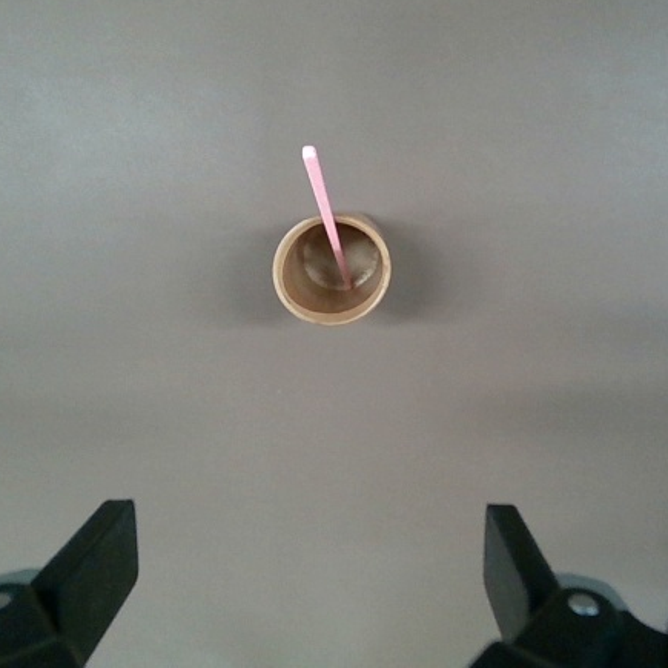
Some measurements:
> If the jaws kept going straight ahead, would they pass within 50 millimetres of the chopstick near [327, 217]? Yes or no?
no
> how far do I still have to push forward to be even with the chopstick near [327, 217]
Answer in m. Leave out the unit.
0.24
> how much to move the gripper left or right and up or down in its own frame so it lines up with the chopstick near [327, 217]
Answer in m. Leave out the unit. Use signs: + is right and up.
[-0.01, 0.09]
